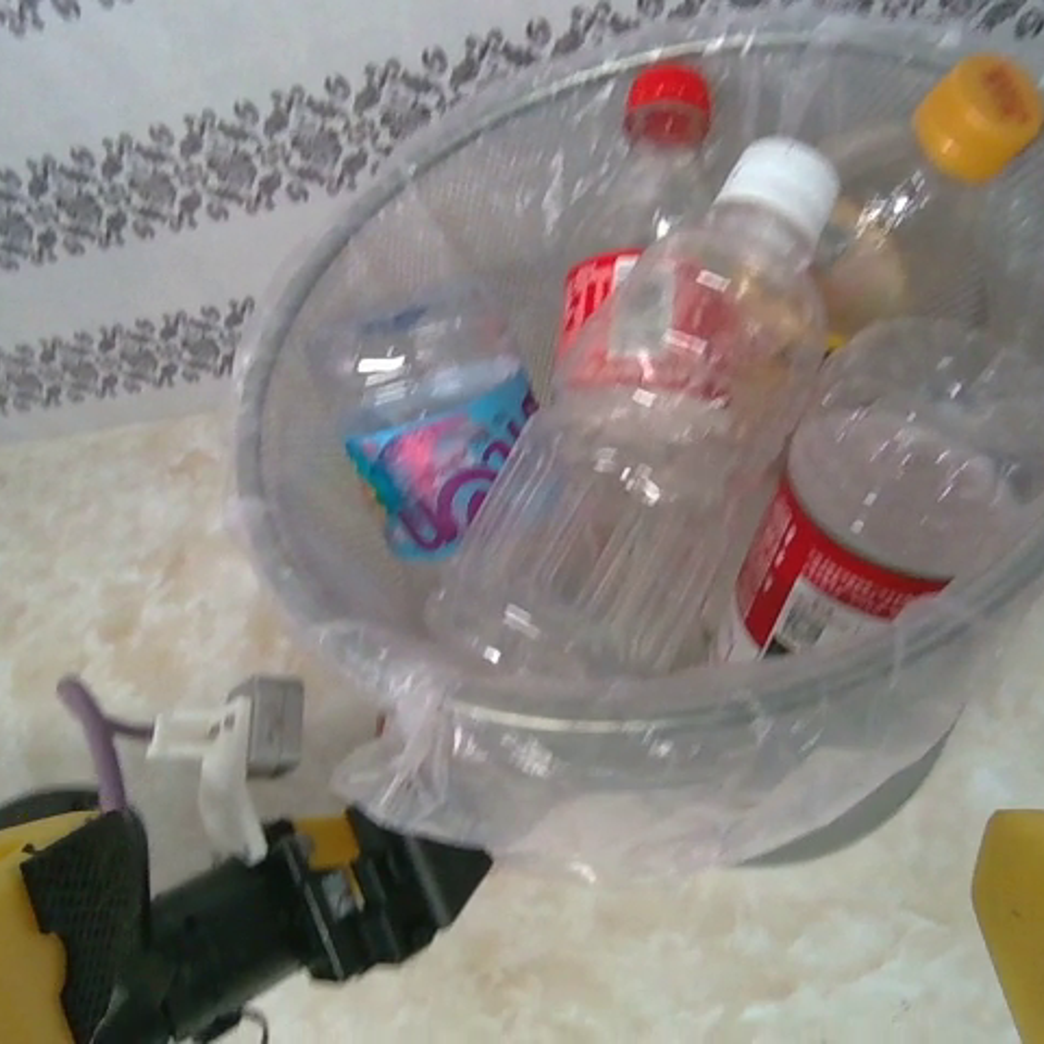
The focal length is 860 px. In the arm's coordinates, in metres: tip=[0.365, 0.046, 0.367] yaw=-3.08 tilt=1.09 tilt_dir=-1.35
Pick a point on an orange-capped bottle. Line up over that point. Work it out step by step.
Orange-capped bottle: at (979, 114)
Spot straight below the gripper: below the image
Gap right in the image: about 0.104 m
Gap up in the image: about 0.199 m
Image right, in the arm's axes = (cos(yaw), sin(yaw)) = (cos(-3.08), sin(-3.08)) = (-0.998, -0.062)
Image up, in the arm's axes = (-sin(yaw), cos(yaw)) = (0.062, -0.998)
Move = gap right * image right + gap up * image up = 0.104 * (-0.998, -0.062) + 0.199 * (0.062, -0.998) = (-0.091, -0.205) m
Goal = tip + move = (0.365, 0.046) + (-0.091, -0.205) = (0.274, -0.159) m
Distance to move = sqrt((-0.091)^2 + (-0.205)^2) = 0.224 m
Lined up to begin with (within 0.02 m)? 0.224 >= 0.02, so no
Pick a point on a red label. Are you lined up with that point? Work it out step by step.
Red label: at (823, 570)
Spot straight below the gripper: below the image
Gap right in the image: about 0.041 m
Gap up in the image: about 0.092 m
Image right, in the arm's axes = (cos(yaw), sin(yaw)) = (cos(-3.08), sin(-3.08)) = (-0.998, -0.062)
Image up, in the arm's axes = (-sin(yaw), cos(yaw)) = (0.062, -0.998)
Move = gap right * image right + gap up * image up = 0.041 * (-0.998, -0.062) + 0.092 * (0.062, -0.998) = (-0.035, -0.094) m
Goal = tip + move = (0.365, 0.046) + (-0.035, -0.094) = (0.330, -0.048) m
Distance to move = sqrt((-0.035)^2 + (-0.094)^2) = 0.100 m
Lined up (within 0.02 m)? 0.100 >= 0.02, so no
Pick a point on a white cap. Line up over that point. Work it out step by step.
White cap: at (784, 183)
Spot straight below the gripper: below the image
Gap right in the image: about 0.050 m
Gap up in the image: about 0.184 m
Image right, in the arm's axes = (cos(yaw), sin(yaw)) = (cos(-3.08), sin(-3.08)) = (-0.998, -0.062)
Image up, in the arm's axes = (-sin(yaw), cos(yaw)) = (0.062, -0.998)
Move = gap right * image right + gap up * image up = 0.050 * (-0.998, -0.062) + 0.184 * (0.062, -0.998) = (-0.038, -0.187) m
Goal = tip + move = (0.365, 0.046) + (-0.038, -0.187) = (0.327, -0.141) m
Distance to move = sqrt((-0.038)^2 + (-0.187)^2) = 0.191 m
Lined up to begin with (within 0.02 m)? 0.191 >= 0.02, so no
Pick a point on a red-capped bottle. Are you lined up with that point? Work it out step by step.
Red-capped bottle: at (670, 98)
Spot straight below the gripper: below the image
Gap right in the image: about 0.024 m
Gap up in the image: about 0.273 m
Image right, in the arm's axes = (cos(yaw), sin(yaw)) = (cos(-3.08), sin(-3.08)) = (-0.998, -0.062)
Image up, in the arm's axes = (-sin(yaw), cos(yaw)) = (0.062, -0.998)
Move = gap right * image right + gap up * image up = 0.024 * (-0.998, -0.062) + 0.273 * (0.062, -0.998) = (-0.007, -0.274) m
Goal = tip + move = (0.365, 0.046) + (-0.007, -0.274) = (0.358, -0.228) m
Distance to move = sqrt((-0.007)^2 + (-0.274)^2) = 0.274 m
Lined up (within 0.02 m)? 0.274 >= 0.02, so no
